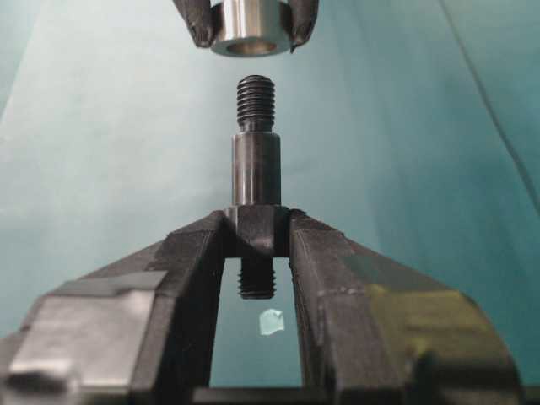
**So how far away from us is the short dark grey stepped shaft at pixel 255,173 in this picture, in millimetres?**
roughly 152 millimeters

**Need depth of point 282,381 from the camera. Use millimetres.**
roughly 251 millimeters

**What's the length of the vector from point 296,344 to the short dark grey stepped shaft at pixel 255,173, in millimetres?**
roughly 133 millimeters

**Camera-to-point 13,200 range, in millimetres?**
roughly 334 millimeters

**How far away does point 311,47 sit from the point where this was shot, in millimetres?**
roughly 401 millimeters

